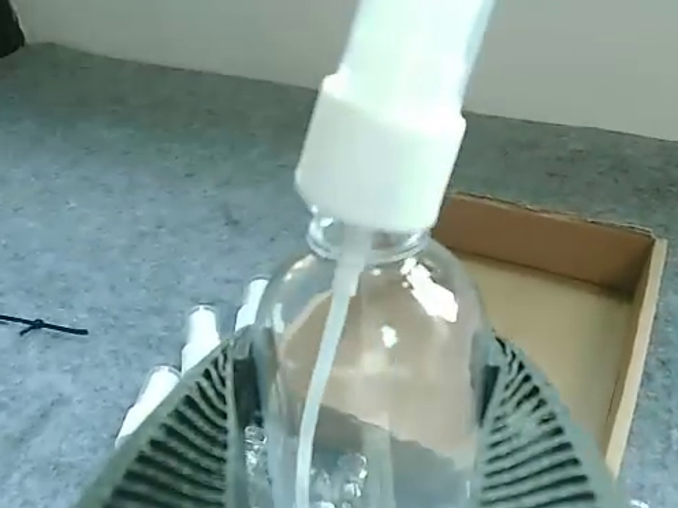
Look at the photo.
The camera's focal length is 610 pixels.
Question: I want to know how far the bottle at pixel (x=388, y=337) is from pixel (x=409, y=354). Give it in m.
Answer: 0.005

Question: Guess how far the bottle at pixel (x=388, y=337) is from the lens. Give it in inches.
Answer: 4.1

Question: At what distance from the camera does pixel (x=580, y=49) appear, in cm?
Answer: 42.1

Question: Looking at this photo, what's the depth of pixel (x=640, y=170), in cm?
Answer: 40.6

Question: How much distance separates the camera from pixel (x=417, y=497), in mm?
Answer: 114

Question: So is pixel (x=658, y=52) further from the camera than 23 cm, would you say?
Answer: Yes

